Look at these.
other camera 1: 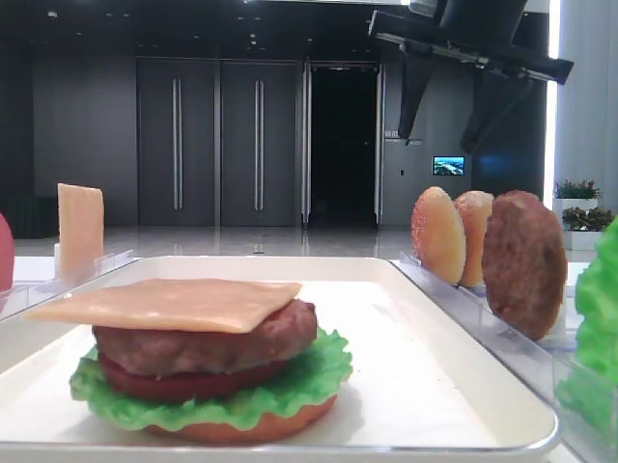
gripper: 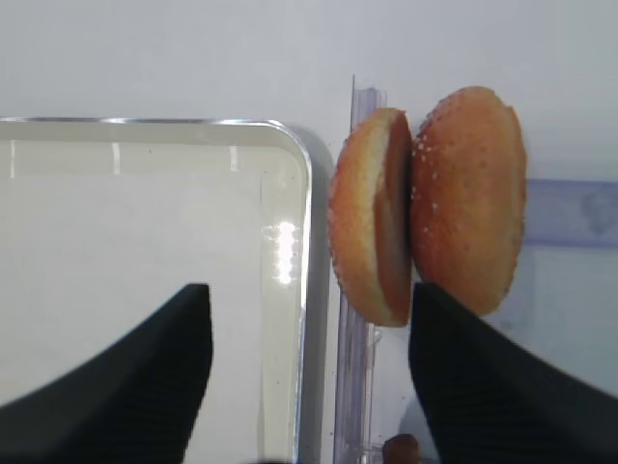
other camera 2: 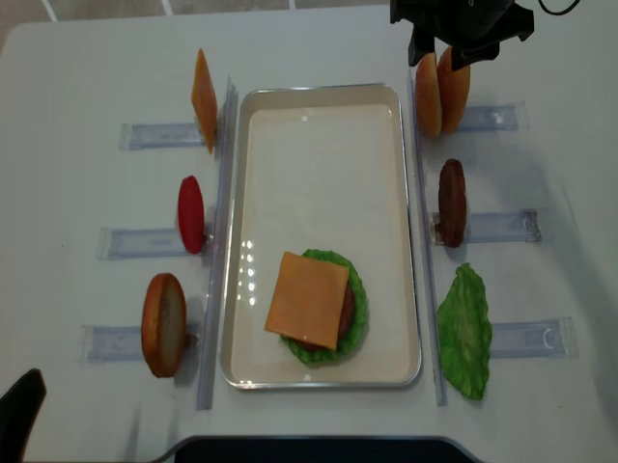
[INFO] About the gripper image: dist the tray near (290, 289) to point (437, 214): 122 mm
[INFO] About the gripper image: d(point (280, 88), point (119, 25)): 112 mm
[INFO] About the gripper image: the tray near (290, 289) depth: 267 mm
